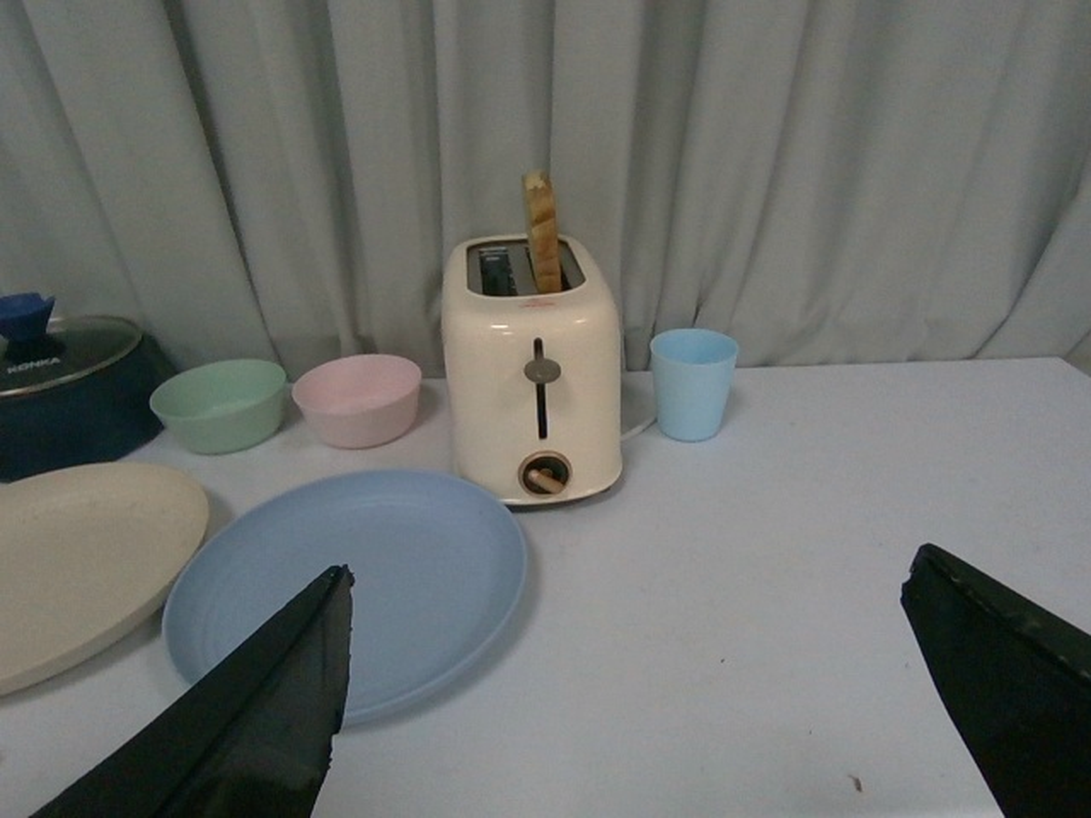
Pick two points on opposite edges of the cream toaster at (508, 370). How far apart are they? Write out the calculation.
True size ≈ 12.5 cm
Edges: (447, 371), (620, 369)
Apparent size = √((620 − 447)² + (371 − 369)²) = 173 px
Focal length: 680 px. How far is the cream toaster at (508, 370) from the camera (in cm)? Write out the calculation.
Distance = focal length × true size / apparent size = 680 × 12.5 / 173 = 49.1 cm
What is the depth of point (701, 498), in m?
0.545
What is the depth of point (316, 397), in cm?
65.1
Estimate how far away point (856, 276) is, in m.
0.672
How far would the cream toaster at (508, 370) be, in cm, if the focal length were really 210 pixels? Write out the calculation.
Distance = focal length × true size / apparent size = 210 × 12.5 / 173 = 15.2 cm
